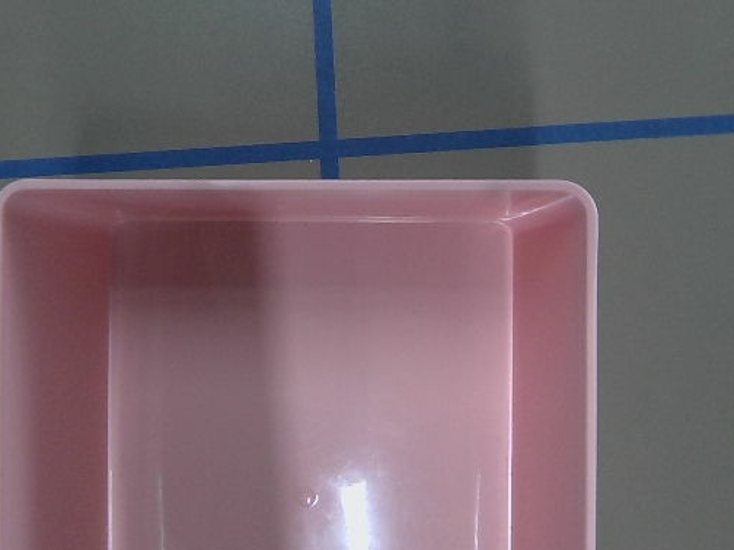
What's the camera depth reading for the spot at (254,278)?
366 mm
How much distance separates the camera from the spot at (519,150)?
366 mm
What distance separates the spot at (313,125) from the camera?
367 mm
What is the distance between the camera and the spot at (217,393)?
369 mm
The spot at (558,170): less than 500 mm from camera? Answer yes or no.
yes
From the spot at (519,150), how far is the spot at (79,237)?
235 mm
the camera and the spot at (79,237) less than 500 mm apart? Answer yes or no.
yes
